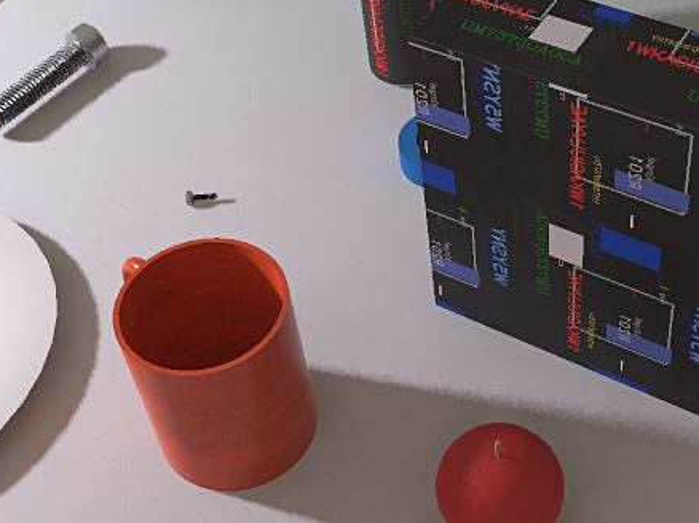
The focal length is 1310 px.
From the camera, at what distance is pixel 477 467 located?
62.6 centimetres

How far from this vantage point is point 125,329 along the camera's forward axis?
66.6 cm

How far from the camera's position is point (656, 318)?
66.1 cm

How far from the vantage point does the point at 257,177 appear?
860 mm

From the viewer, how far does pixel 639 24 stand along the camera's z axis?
60.7 cm

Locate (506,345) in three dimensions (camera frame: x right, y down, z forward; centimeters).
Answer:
(9.0, 4.8, 74.5)

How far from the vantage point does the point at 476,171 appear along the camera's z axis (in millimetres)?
662

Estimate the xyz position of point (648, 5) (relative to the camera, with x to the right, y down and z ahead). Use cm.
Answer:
(21.3, -18.2, 93.0)

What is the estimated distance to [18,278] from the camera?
31.79 inches

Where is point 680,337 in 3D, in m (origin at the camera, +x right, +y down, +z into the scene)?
(0.168, 0.038, 0.660)

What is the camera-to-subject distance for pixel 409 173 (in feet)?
2.744

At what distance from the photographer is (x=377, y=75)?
2.963 feet
